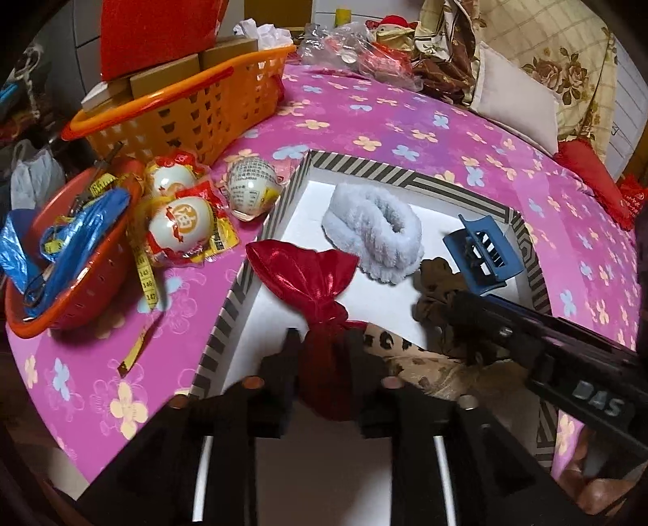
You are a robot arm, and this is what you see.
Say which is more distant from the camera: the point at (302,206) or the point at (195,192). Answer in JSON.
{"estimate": "point at (302,206)"}
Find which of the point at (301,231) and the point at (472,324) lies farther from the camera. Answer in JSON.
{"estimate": "point at (301,231)"}
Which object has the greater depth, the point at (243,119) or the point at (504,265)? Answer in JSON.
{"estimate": "point at (243,119)"}
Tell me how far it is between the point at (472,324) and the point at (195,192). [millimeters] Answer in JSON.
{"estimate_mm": 214}
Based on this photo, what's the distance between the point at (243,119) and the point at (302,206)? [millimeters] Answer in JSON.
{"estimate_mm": 186}
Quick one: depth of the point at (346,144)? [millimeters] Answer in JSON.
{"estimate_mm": 291}
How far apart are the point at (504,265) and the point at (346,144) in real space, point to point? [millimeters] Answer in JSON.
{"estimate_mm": 235}
